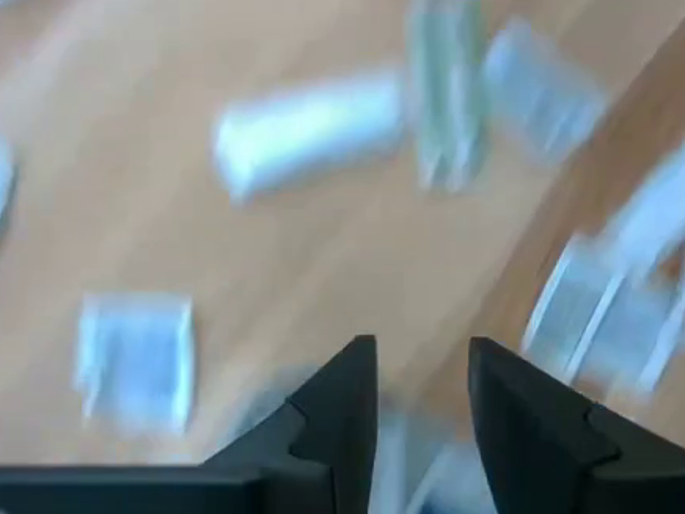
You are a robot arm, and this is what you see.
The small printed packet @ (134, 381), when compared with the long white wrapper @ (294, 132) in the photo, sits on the left.
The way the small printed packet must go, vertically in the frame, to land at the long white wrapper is up.
